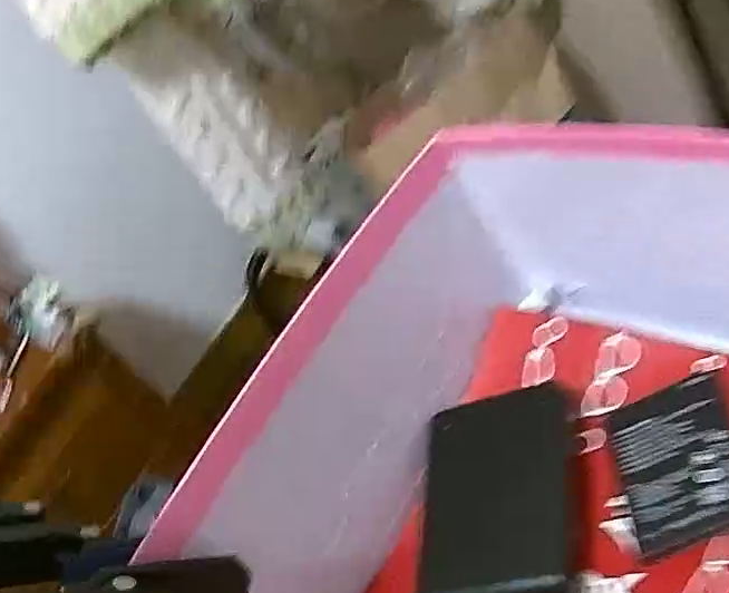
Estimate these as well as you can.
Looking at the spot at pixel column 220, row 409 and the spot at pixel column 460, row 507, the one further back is the spot at pixel column 220, row 409.
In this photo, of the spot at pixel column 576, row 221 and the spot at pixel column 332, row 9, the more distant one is the spot at pixel column 332, row 9.
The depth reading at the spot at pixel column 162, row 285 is 158.9 centimeters.
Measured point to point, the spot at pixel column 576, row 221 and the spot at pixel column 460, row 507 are 12.2 centimeters apart.
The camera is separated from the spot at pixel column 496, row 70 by 109.4 centimeters.
